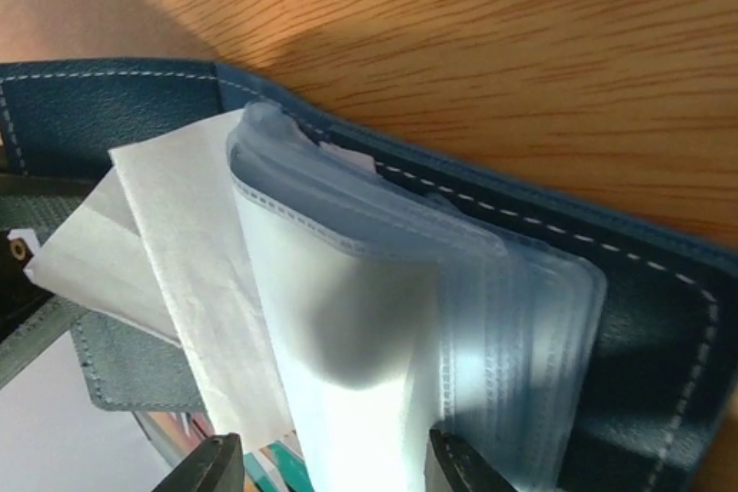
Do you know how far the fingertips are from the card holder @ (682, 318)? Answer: 2.3 in.
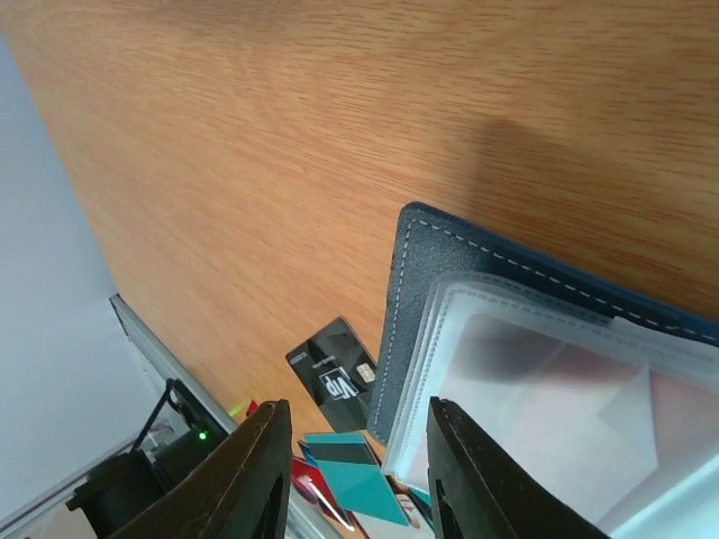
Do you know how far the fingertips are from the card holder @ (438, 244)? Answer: 1.7 in.
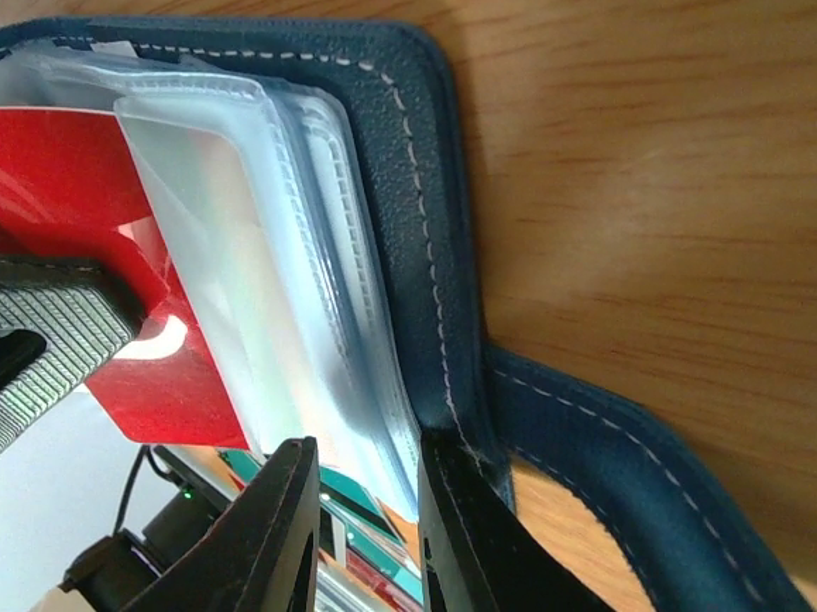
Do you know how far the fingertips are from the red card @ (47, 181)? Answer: 2.7 in.
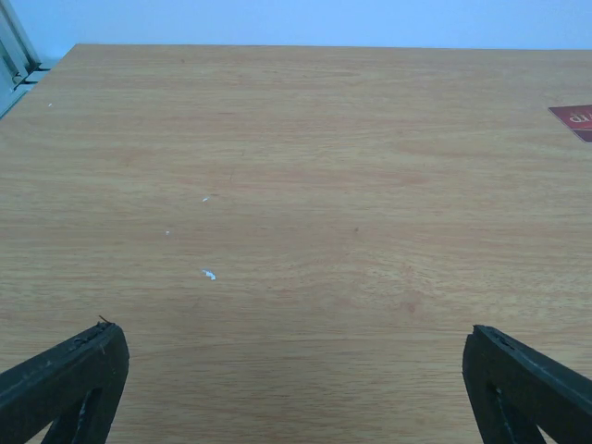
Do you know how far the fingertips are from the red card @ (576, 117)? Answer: 14.1 in.
